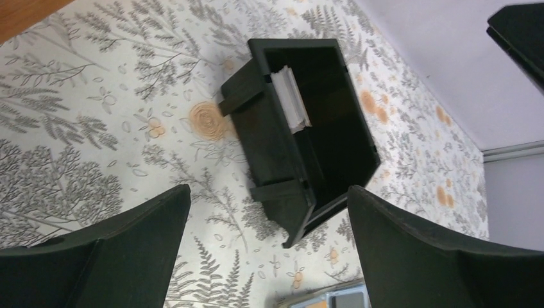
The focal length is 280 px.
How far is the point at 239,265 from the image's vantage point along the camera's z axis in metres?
0.255

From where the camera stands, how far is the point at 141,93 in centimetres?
23.3

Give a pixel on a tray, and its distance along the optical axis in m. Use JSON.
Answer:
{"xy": [268, 192], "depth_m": 0.253}

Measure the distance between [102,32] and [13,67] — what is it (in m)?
0.068

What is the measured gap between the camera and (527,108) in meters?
0.618

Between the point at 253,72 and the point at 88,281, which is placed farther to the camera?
the point at 253,72

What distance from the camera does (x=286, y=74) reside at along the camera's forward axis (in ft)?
0.821

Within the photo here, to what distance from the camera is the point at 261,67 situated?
0.216 m

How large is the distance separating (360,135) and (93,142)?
0.244m

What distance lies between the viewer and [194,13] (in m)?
0.282

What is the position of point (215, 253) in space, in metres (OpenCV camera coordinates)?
(-0.051, 0.085, 0.244)

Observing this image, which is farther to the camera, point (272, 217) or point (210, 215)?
point (272, 217)

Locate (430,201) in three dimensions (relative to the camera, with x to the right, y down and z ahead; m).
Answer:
(0.294, 0.084, 0.512)

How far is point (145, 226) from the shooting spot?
0.098 metres

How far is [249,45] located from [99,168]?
0.148 metres

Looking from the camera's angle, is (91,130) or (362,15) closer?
(91,130)

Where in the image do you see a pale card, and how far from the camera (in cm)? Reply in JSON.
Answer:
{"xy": [289, 99], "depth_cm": 24.5}

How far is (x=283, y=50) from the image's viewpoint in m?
0.236

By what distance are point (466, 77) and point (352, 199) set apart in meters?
0.615
